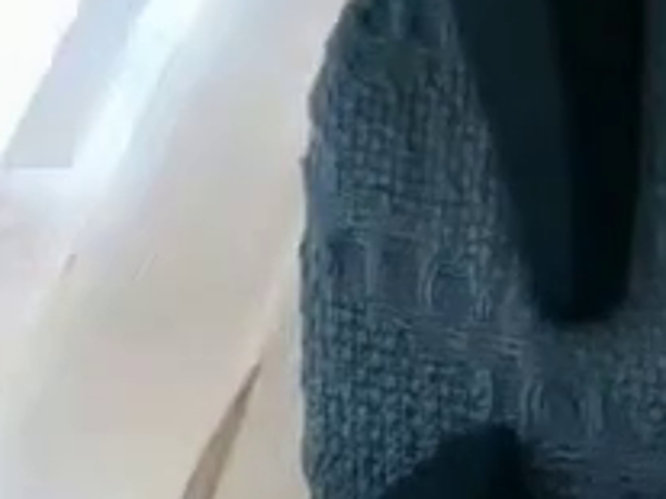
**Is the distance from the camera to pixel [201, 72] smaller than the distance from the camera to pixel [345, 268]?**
no

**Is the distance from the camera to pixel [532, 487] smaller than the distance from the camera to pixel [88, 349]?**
yes

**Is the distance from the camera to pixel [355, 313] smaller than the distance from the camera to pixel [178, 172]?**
yes

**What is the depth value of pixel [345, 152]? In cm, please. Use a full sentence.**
In camera coordinates, pixel [345, 152] has a depth of 13.9 cm.

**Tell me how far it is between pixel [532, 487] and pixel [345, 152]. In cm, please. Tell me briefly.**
Straight-line distance, pixel [532, 487] to pixel [345, 152]: 5.0 cm.

